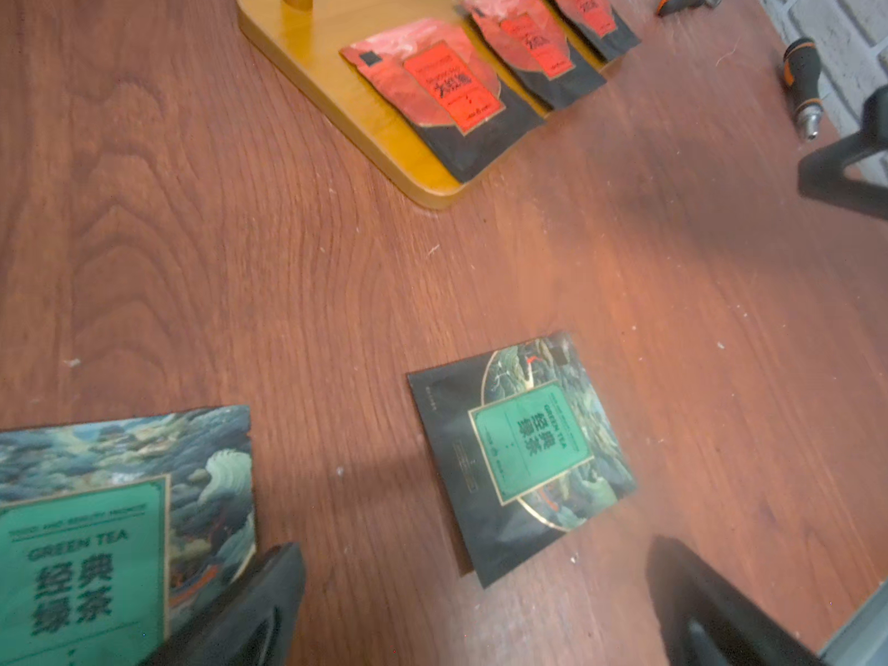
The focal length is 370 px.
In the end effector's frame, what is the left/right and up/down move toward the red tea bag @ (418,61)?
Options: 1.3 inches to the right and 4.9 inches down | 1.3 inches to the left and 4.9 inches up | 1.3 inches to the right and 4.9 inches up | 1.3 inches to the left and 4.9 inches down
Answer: 1.3 inches to the left and 4.9 inches up
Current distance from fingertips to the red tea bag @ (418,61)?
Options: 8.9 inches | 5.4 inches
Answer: 8.9 inches
